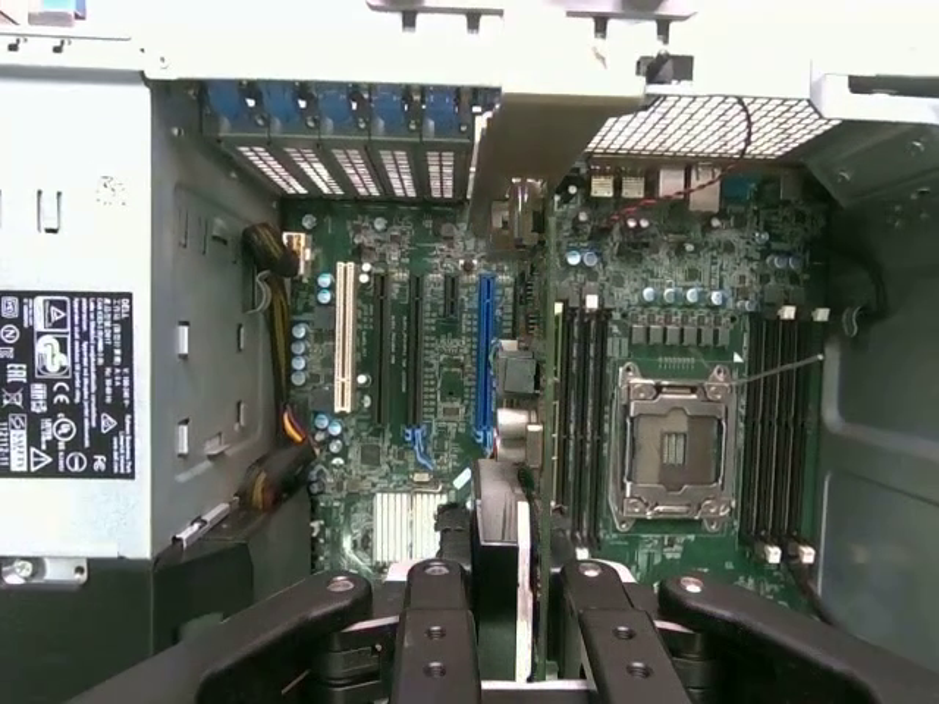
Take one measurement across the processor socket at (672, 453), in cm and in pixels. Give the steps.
Real span ≈ 8.3 cm
Endpoints: (672, 517), (674, 379)
Apparent span = √((674 - 672)² + (517 - 379)²) = 138 px
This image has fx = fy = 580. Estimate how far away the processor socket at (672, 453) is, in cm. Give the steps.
Distance = focal length × real span / apparent span = 580 × 8.3 / 138 = 34.9 cm
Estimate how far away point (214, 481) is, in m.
0.25
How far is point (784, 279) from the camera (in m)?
0.35
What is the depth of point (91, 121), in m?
0.19
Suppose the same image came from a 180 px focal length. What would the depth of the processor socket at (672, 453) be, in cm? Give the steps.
Distance = focal length × real span / apparent span = 180 × 8.3 / 138 = 10.8 cm
